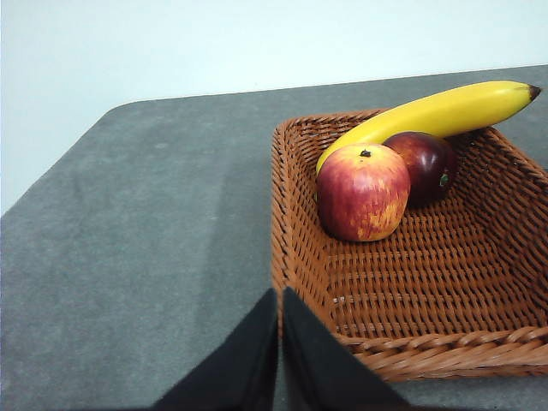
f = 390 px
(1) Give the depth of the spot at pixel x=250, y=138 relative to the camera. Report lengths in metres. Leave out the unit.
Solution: 0.531
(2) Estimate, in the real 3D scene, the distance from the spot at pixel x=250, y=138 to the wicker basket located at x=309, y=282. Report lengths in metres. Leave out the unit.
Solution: 0.327
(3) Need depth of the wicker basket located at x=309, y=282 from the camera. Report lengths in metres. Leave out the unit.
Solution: 0.242
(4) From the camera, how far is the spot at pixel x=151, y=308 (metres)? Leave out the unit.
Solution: 0.283
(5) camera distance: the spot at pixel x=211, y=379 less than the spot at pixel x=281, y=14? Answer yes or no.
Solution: Yes
